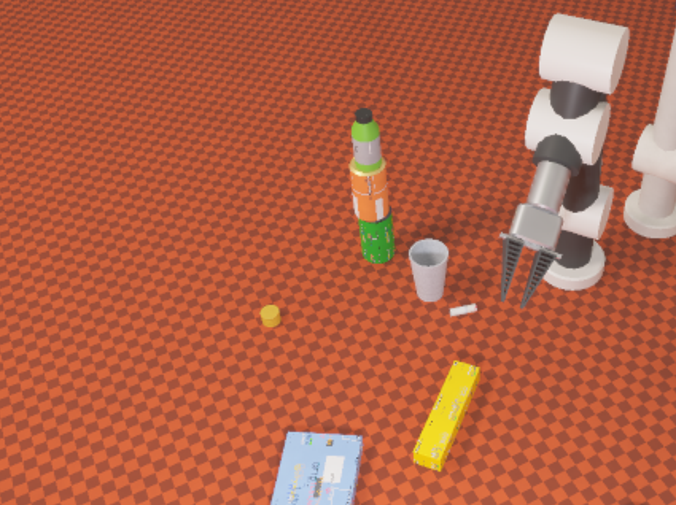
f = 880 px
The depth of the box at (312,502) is 1.38m.
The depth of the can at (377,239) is 1.69m.
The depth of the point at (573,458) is 1.40m.
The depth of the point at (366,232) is 1.69m.
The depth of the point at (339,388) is 1.55m.
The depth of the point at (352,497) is 1.38m.
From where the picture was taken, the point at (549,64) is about 1.24m away.
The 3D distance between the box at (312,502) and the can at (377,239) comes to 0.53m.
